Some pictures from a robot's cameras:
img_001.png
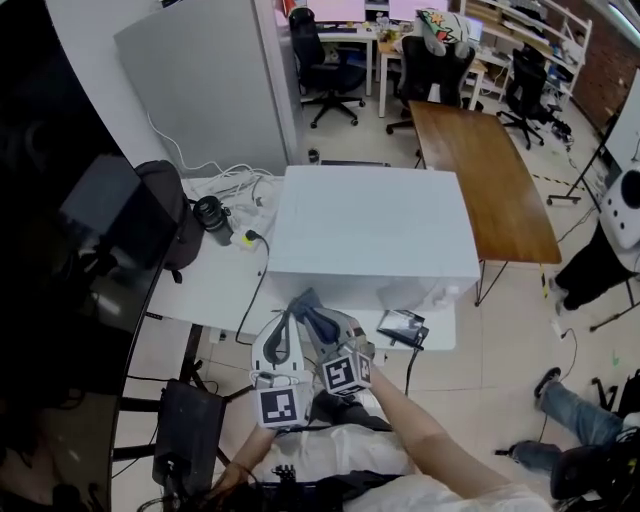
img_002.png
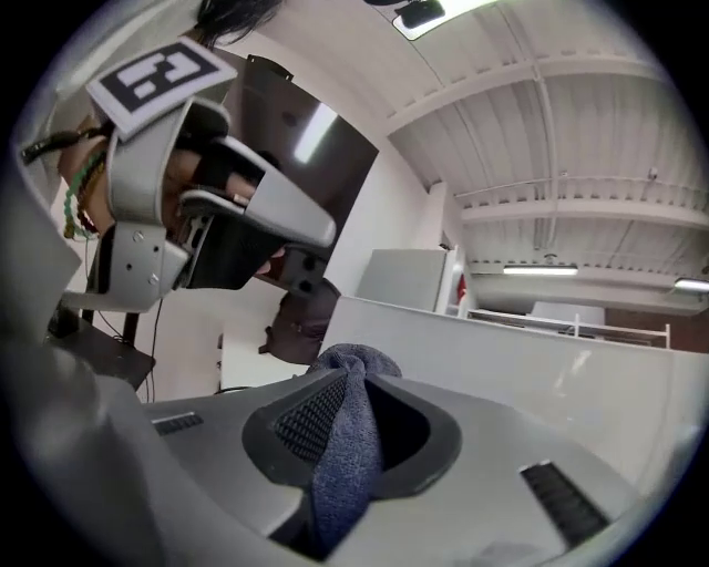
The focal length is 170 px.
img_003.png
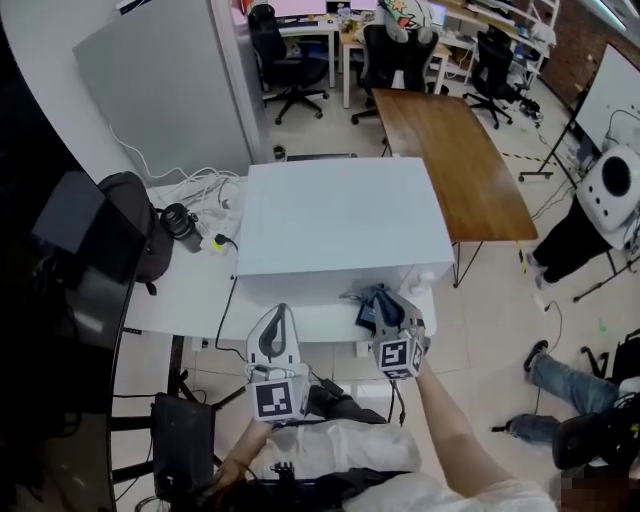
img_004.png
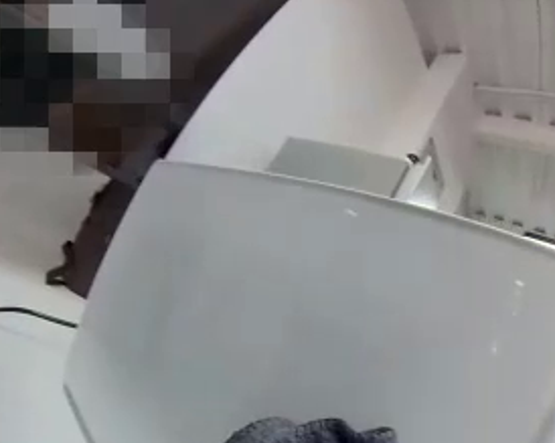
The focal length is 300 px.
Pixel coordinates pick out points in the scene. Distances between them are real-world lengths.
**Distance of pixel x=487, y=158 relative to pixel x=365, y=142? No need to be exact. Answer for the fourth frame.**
Pixel x=487, y=158 lies at a distance from pixel x=365, y=142 of about 66 inches.

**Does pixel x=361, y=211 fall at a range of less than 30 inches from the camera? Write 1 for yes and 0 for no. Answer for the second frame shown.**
0

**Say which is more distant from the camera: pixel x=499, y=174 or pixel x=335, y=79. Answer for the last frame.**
Measured from the camera, the farther of pixel x=499, y=174 and pixel x=335, y=79 is pixel x=499, y=174.

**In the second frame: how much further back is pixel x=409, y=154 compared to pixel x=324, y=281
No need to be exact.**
Along the optical axis, pixel x=409, y=154 is offset behind pixel x=324, y=281 by 35 inches.

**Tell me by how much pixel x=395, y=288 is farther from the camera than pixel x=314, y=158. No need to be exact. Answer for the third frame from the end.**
Depth-wise, pixel x=395, y=288 exceeds pixel x=314, y=158 by 18 inches.

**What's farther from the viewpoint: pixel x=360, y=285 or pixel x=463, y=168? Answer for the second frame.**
Between pixel x=360, y=285 and pixel x=463, y=168, the greater distance from the camera belongs to pixel x=463, y=168.

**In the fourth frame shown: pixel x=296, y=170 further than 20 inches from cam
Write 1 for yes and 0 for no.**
1

